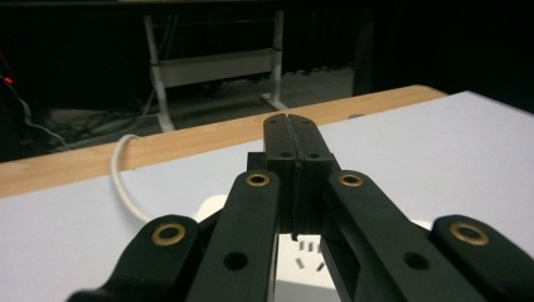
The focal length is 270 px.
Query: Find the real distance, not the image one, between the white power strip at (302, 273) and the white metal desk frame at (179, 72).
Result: 164.0 cm
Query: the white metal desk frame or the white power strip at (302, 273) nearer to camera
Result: The white power strip
